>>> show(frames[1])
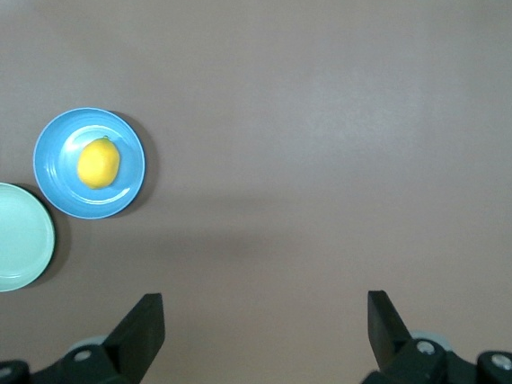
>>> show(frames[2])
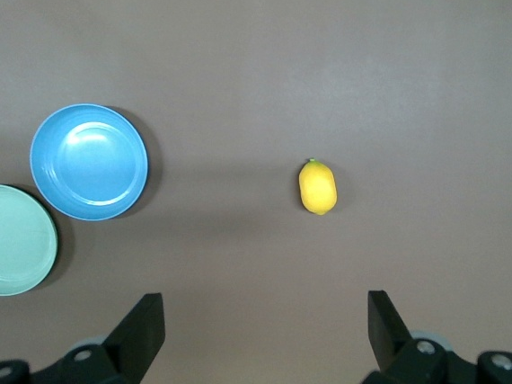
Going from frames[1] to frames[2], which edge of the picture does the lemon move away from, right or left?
left
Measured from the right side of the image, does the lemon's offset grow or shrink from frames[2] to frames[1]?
grow
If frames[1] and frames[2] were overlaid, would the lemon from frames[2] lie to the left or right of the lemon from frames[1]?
right
